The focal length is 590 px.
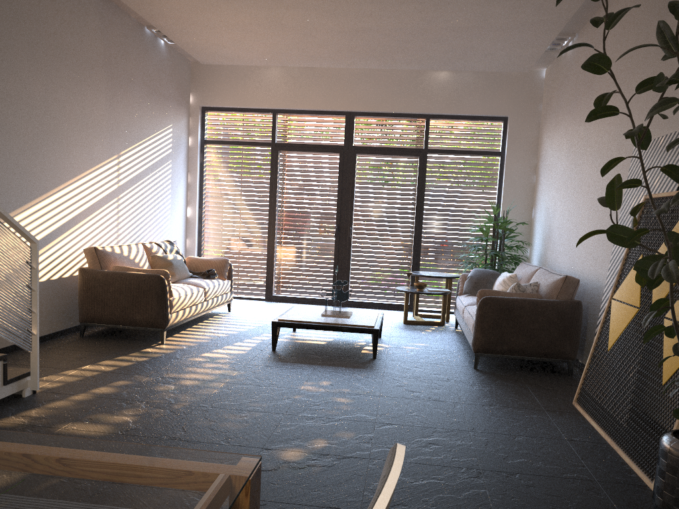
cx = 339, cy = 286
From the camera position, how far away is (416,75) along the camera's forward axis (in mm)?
8420

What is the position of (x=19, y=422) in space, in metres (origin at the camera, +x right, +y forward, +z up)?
(-1.90, 3.49, -0.81)

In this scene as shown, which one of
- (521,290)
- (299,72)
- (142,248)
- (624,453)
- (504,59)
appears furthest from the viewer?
(299,72)

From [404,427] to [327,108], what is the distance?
601 cm

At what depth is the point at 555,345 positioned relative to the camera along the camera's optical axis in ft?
17.3

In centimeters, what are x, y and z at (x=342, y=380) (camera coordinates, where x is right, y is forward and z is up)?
(2, 479, -77)

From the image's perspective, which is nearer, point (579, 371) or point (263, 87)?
point (579, 371)

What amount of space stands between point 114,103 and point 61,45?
108cm

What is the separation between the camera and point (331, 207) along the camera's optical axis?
8.93 m

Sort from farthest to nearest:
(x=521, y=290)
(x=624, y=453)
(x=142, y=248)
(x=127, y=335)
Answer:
1. (x=142, y=248)
2. (x=127, y=335)
3. (x=521, y=290)
4. (x=624, y=453)

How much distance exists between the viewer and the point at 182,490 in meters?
1.22

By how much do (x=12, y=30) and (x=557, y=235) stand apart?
588 cm

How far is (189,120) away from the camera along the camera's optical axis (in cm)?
886

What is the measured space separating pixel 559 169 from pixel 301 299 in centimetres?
411

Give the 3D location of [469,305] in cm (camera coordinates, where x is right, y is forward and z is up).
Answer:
(144, 650, -21)

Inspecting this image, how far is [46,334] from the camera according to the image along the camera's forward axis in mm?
5638

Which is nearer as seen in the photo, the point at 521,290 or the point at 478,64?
the point at 521,290

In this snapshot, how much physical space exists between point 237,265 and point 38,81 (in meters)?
4.34

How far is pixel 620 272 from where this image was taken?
4323mm

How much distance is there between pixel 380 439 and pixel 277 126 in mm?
6427

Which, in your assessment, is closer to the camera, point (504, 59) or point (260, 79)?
point (504, 59)

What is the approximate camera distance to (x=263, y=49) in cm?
750

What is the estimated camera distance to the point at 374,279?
8.97 m
